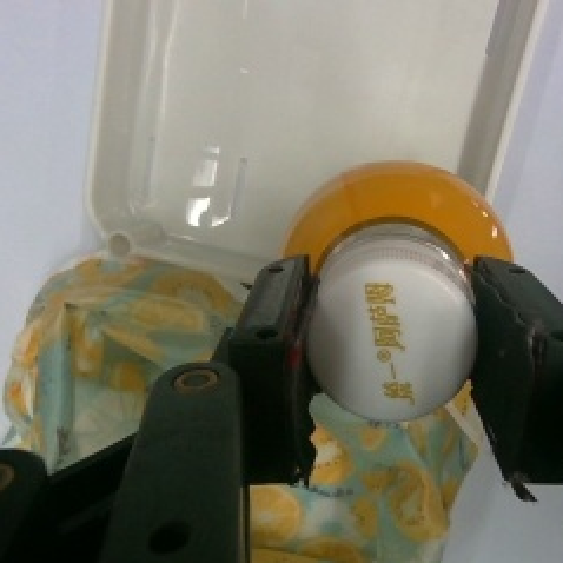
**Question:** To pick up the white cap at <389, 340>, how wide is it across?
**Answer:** My estimate is 30 millimeters.

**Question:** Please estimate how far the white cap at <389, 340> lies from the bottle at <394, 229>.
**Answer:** They're about 29 millimeters apart.

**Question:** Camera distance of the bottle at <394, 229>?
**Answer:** Close to 111 millimeters.

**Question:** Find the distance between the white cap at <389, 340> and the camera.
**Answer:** 93 millimeters from the camera.

